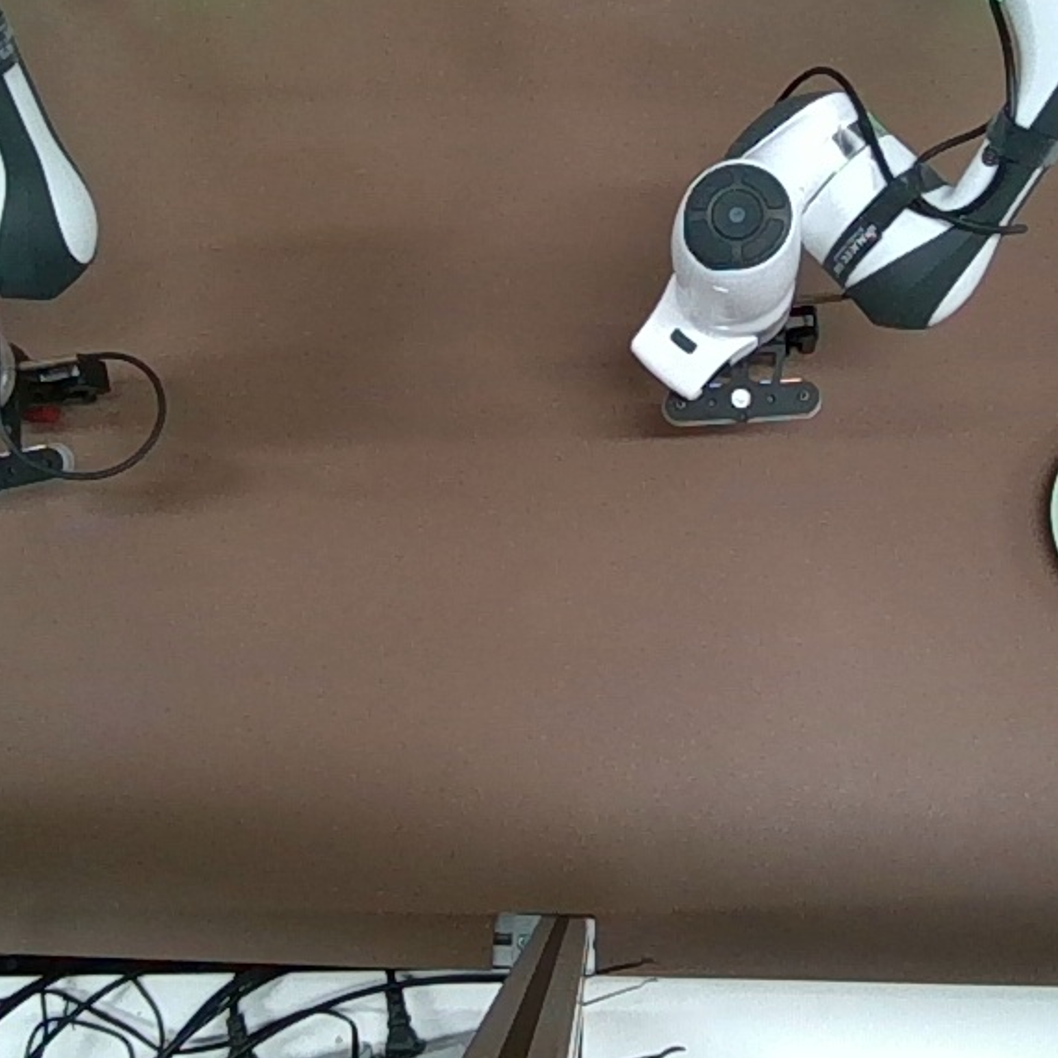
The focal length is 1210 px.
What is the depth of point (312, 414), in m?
1.105
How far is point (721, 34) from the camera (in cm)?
123.2
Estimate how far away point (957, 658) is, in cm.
103.0
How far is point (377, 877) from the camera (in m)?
0.977
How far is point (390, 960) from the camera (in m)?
0.957
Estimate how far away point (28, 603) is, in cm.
104.9
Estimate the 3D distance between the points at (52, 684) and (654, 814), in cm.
51.9
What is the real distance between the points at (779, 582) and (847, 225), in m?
0.380
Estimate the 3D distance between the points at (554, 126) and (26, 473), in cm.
58.4
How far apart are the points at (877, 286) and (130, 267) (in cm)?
71.9
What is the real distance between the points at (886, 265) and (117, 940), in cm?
78.8
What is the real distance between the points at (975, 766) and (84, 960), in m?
0.737
